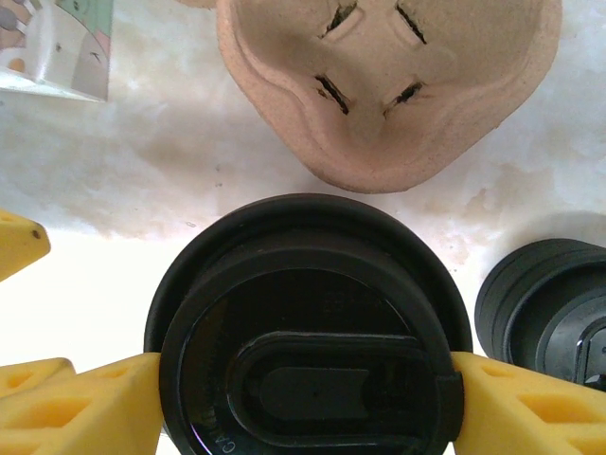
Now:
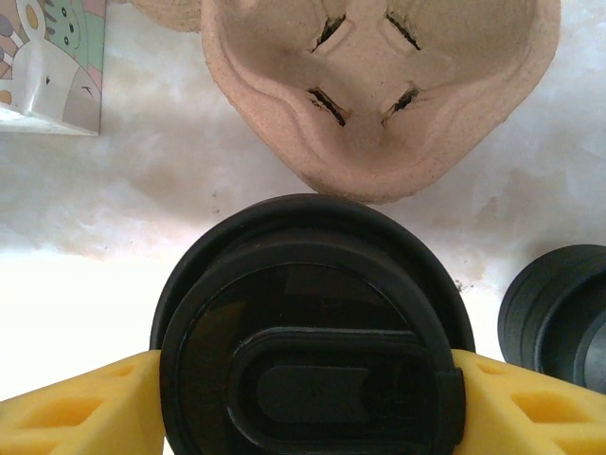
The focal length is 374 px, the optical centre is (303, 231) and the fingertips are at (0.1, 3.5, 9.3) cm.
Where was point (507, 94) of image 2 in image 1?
[502, 102]
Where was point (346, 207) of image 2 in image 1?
[347, 207]
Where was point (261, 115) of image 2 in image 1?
[270, 105]
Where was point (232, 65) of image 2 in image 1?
[244, 54]
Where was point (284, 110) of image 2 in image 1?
[292, 102]
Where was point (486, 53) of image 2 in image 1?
[488, 56]
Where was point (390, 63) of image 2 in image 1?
[396, 54]
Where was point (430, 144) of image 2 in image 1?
[426, 144]
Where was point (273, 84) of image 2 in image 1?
[282, 76]
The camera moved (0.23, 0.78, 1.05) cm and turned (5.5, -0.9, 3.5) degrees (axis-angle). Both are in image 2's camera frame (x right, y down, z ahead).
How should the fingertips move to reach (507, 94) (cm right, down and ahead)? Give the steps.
In image 1: (502, 102)
Lens distortion: small
With the camera's turn undone = (502, 102) rotated by (-5.5, 0.9, -3.5) degrees = (497, 128)
Disparity in y = 128 - 94 = 34 px
Pixels from centre = 128 - 231 = -103 px
Depth = (focal length * move down - pixels from centre * move ahead) / disparity = (374 * 0.78 - (-103) * 1.05) / 34 = (291.72 - (-108.15)) / 34 = 399.87 / 34 = 11.8 cm
Right of the camera = (x - centre x) * depth / focal length = (507 - 303) * 11.8 / 374 = 6.4 cm
Down from the camera = (y - centre y) * depth / focal length = (94 - 231) * 11.8 / 374 = -4.3 cm
From the fingertips = (right, down, depth) - fingertips = (6.4, -4.3, 11.8) - (0.1, 3.5, 9.3) = (6.3, -7.8, 2.5) cm
Is that point where the fingertips would close? no
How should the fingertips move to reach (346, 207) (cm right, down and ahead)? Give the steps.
In image 1: (347, 207)
Lens distortion: small
With the camera's turn undone = (347, 207) rotated by (-5.5, 0.9, -3.5) degrees = (352, 240)
Disparity in y = 240 - 207 = 33 px
Pixels from centre = 240 - 231 = 9 px
Depth = (focal length * move down - pixels from centre * move ahead) / disparity = (374 * 0.78 - 9 * 1.05) / 33 = (291.72 - 9.45) / 33 = 282.27 / 33 = 8.6 cm
Right of the camera = (x - centre x) * depth / focal length = (346 - 303) * 8.6 / 374 = 1.0 cm
Down from the camera = (y - centre y) * depth / focal length = (207 - 231) * 8.6 / 374 = -0.6 cm
From the fingertips = (right, down, depth) - fingertips = (1.0, -0.6, 8.6) - (0.1, 3.5, 9.3) = (0.9, -4.1, -0.7) cm
Is that point where the fingertips would close? no
